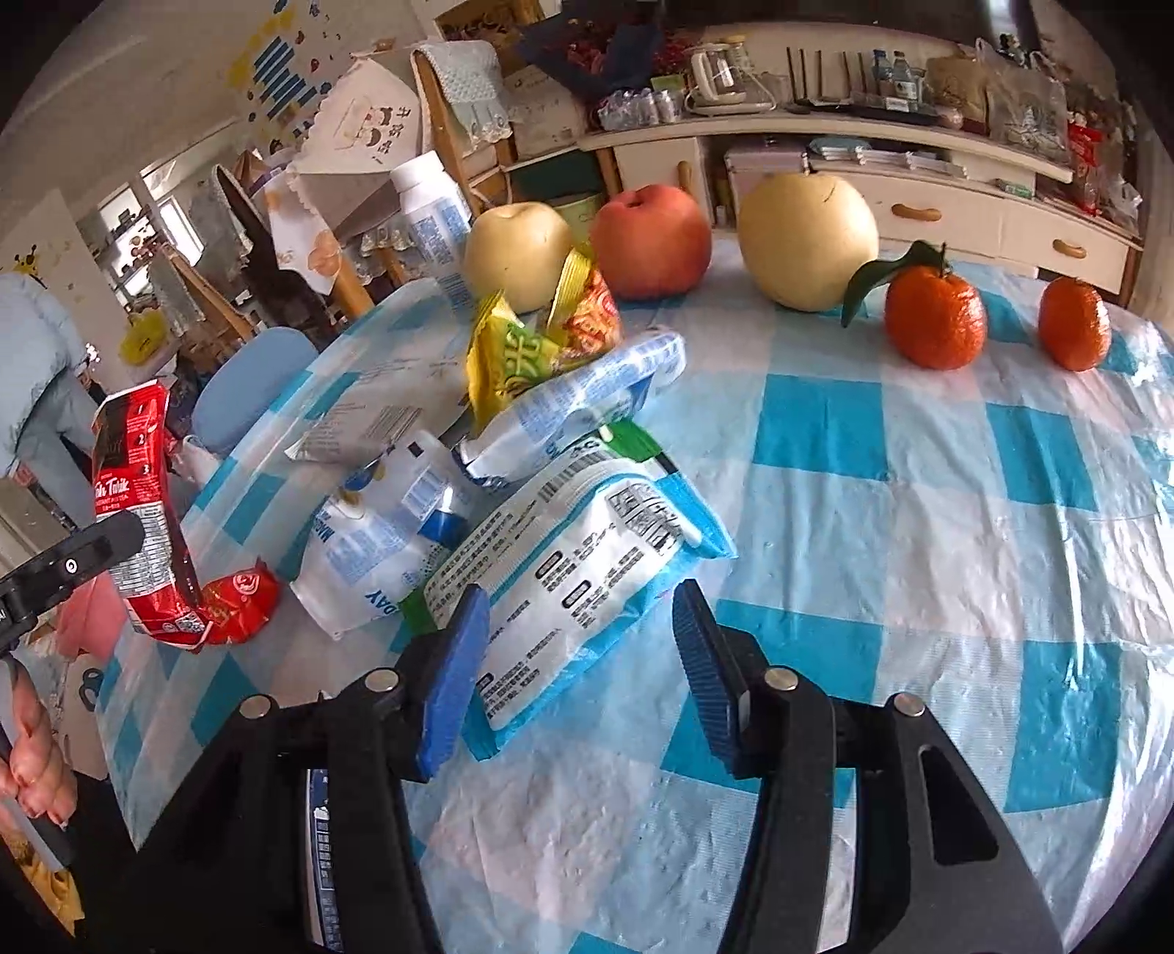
How far away does the white pouch sit from the point where this was shot in meters? Roughly is fine. Answer in a sentence.

Relative to the camera, the white pouch sits at a depth of 0.17 meters.

How long is the blue-white wrapper at (581, 411), measured along its longest visible side in meters? Roughly is fine. Answer in a sentence.

Along its longest axis, the blue-white wrapper at (581, 411) measures 0.09 meters.

How wide is the blue-white wrapper at (581, 411), for grasping purposes in meters? Roughly is fine. Answer in a sentence.

A grasp on the blue-white wrapper at (581, 411) requires a jaw opening of about 0.02 meters.

Which is nearer to us in this shot, the yellow wrapper at (514, 352) or the apple? Answer in a sentence.

Of the yellow wrapper at (514, 352) and the apple, the one in front from the camera's view is the yellow wrapper.

closest to cam between the small red wrapper at (238, 598) and the table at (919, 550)? Answer in a sentence.

Between the small red wrapper at (238, 598) and the table, the lens is nearest to the table.

Roughly how far is the small red wrapper at (238, 598) from the table in the actual scene in meters? Roughly is fine. Answer in a sentence.

The Euclidean distance from the small red wrapper at (238, 598) to the table measures 0.30 meters.

